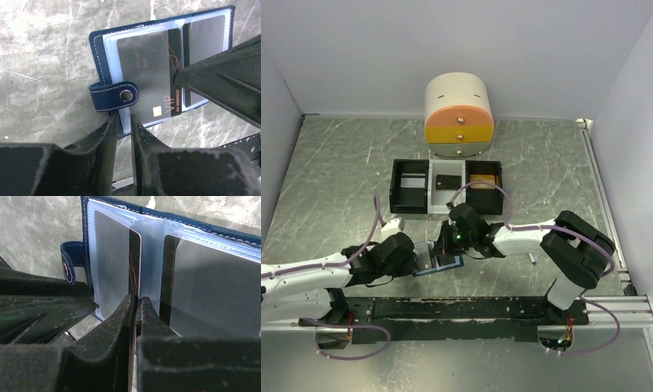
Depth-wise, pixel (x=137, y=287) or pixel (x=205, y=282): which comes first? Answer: Pixel (x=205, y=282)
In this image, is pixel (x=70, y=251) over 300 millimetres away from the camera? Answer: No
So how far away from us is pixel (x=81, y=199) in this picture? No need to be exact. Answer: 177 millimetres
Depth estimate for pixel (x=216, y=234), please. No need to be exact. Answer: 113 millimetres
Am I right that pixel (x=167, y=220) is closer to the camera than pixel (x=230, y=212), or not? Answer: No
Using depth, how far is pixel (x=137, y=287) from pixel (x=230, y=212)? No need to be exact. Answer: 69 millimetres
